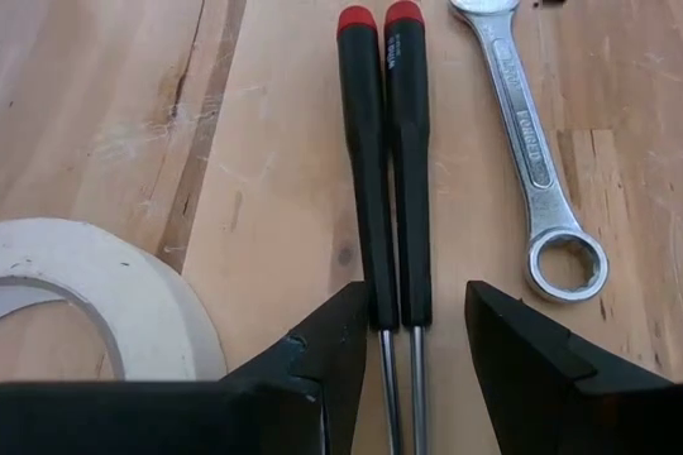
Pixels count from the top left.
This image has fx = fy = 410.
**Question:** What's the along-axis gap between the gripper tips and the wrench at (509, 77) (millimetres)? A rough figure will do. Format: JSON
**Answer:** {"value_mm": 50}

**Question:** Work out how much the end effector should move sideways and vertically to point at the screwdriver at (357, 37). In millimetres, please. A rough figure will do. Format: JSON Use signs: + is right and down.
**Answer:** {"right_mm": -19, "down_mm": -70}

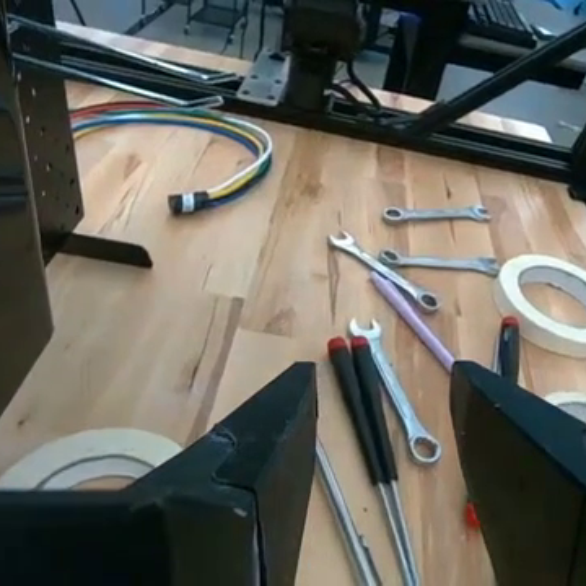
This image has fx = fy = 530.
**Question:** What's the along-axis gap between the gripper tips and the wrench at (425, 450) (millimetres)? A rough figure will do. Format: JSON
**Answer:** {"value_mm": 190}

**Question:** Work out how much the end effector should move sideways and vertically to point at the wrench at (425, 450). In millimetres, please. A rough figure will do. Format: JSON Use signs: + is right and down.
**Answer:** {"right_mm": 43, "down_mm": 153}

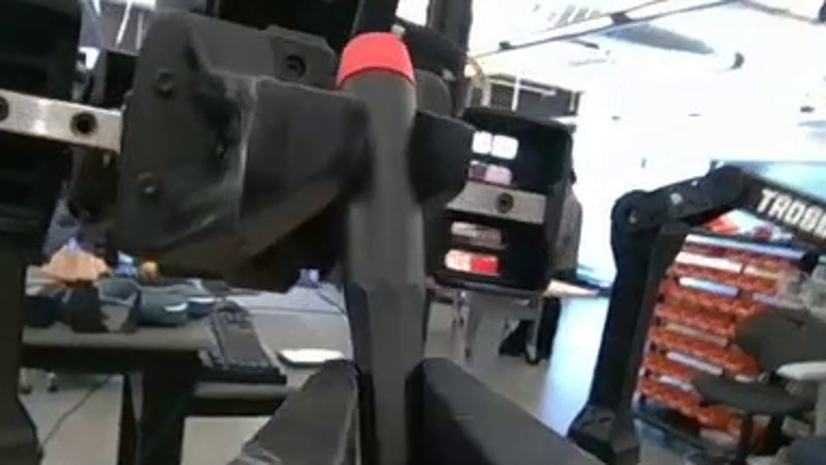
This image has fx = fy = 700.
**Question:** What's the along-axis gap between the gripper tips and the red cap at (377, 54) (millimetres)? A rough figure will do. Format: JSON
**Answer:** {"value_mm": 27}

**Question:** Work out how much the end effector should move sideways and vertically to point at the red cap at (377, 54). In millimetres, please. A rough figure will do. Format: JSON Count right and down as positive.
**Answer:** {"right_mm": -3, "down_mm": -49}

